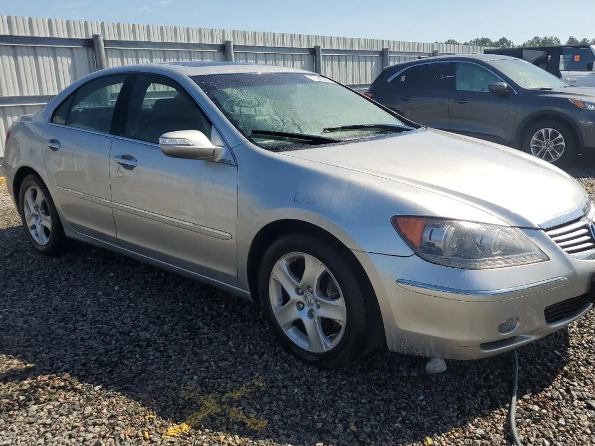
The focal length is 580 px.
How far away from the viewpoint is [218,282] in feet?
11.7

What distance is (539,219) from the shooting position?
110 inches

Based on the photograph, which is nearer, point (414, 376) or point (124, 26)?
point (414, 376)

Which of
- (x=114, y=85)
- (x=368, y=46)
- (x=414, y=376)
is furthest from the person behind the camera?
(x=368, y=46)

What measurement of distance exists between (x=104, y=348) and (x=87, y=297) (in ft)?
2.94

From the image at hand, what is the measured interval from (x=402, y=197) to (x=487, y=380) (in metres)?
1.07

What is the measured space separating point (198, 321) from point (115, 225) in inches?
39.3

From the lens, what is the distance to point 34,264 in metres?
4.98

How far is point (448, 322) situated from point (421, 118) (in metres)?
7.25

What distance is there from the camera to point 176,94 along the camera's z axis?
3.85m

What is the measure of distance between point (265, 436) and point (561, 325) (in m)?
1.51

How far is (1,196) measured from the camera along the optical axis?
8059 millimetres

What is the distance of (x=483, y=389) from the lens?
9.45ft

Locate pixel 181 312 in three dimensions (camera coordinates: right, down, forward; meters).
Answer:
(-0.77, 0.60, 3.90)

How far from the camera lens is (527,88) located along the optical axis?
28.1 ft

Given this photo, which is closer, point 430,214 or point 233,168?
point 430,214

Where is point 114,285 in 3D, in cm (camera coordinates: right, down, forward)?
(-138, 47, 443)

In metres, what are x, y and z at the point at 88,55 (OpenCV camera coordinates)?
(-3.67, -2.94, 10.28)

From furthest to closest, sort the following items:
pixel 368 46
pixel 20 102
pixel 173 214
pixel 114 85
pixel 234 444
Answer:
pixel 368 46 > pixel 20 102 > pixel 114 85 > pixel 173 214 > pixel 234 444

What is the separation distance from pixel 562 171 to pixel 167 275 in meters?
2.94

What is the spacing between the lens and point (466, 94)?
8990 millimetres

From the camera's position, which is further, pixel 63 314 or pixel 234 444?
pixel 63 314

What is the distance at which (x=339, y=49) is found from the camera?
15.1 metres
